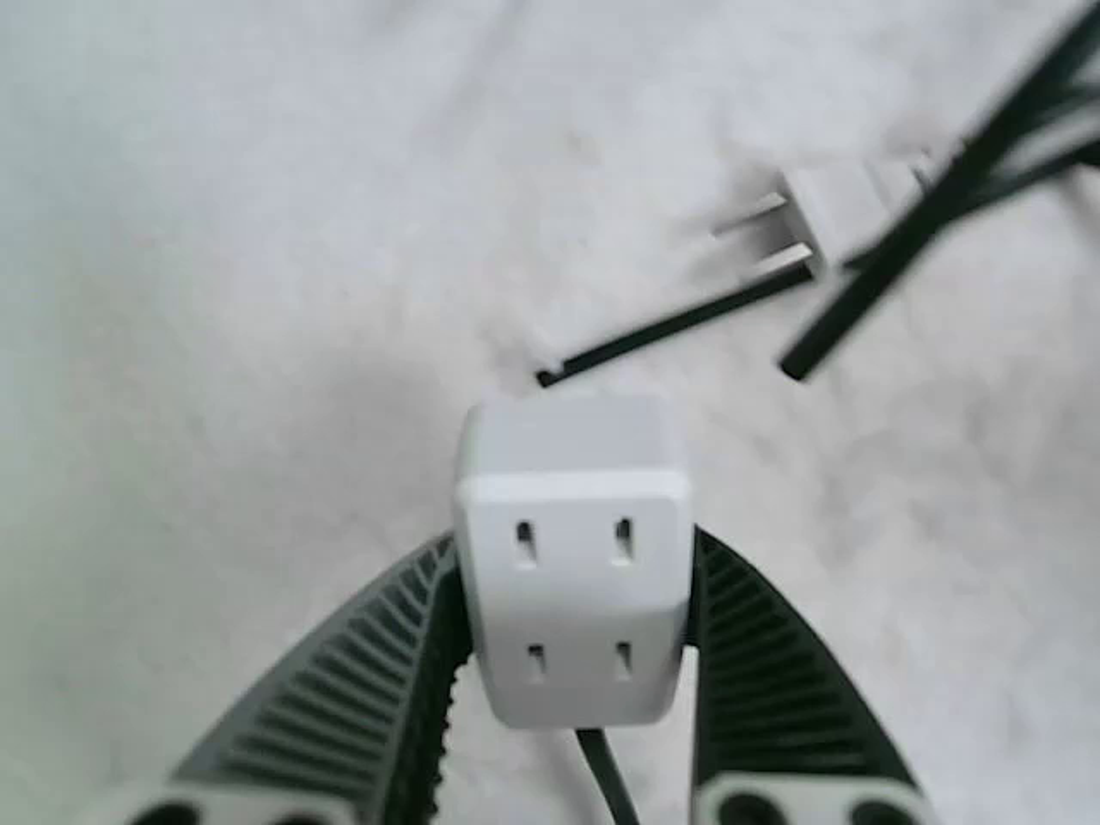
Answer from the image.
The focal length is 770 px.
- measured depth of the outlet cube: 100 mm
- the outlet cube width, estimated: 31 mm
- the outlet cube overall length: 53 mm
